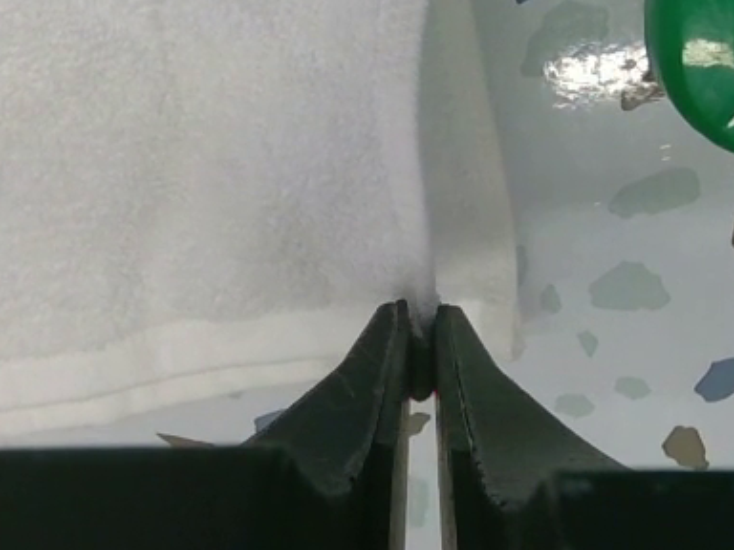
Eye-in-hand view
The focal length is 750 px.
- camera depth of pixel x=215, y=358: 20.3 cm
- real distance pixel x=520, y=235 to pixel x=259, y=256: 6.3 cm
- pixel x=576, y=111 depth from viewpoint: 16.1 cm
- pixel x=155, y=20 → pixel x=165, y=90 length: 1.5 cm
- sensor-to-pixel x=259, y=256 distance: 18.5 cm
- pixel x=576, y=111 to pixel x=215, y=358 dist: 11.2 cm
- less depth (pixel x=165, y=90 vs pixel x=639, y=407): Pixel x=165, y=90
